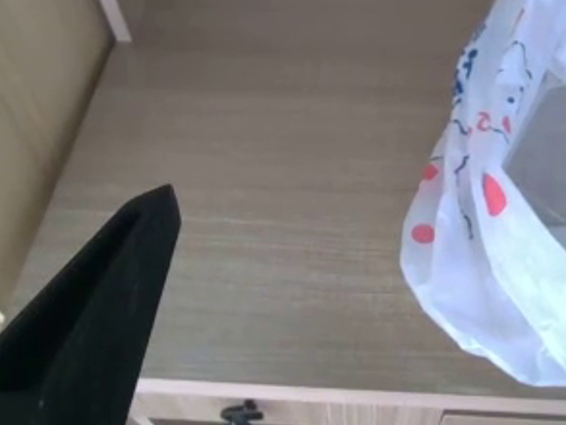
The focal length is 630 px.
From where the picture was taken, the point at (x=565, y=412) is about 40 centimetres away.
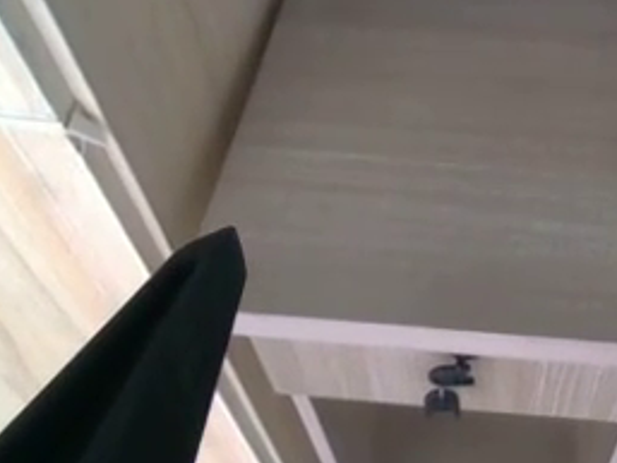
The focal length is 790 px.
From where the picture was taken, the point at (x=229, y=193) is about 55 centimetres away.
